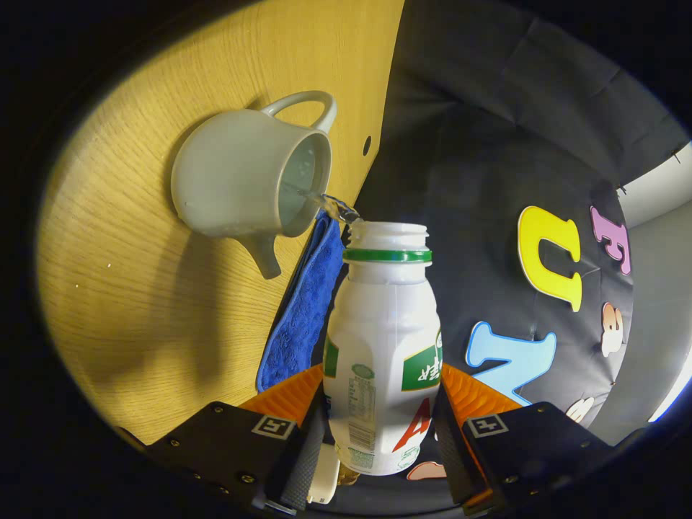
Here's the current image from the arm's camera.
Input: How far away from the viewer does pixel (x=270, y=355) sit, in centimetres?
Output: 24 cm.
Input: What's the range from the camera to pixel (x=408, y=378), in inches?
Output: 3 in.
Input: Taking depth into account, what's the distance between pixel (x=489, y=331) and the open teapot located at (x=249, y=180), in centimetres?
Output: 54 cm.
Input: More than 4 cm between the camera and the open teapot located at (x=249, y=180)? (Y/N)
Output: Y.
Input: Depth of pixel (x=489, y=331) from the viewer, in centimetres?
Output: 42 cm.
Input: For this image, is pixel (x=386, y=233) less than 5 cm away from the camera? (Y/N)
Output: N.
